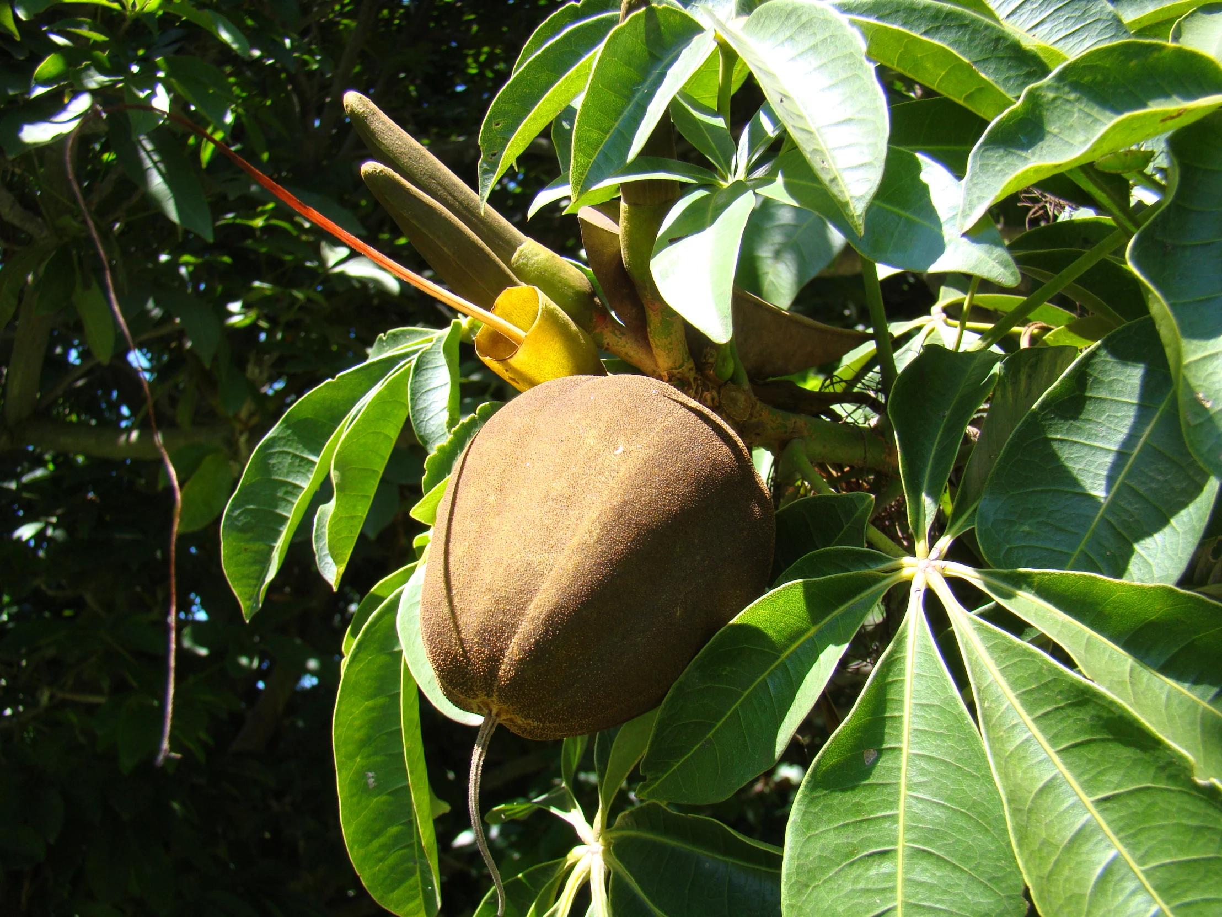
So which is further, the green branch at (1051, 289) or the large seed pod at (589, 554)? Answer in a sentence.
The green branch is further away.
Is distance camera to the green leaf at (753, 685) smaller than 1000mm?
Yes.
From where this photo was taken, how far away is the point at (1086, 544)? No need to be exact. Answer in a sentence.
I'd say 461mm.
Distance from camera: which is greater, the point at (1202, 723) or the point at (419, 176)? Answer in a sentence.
The farther one is the point at (419, 176).
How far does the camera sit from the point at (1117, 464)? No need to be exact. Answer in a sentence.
It's about 460mm away.
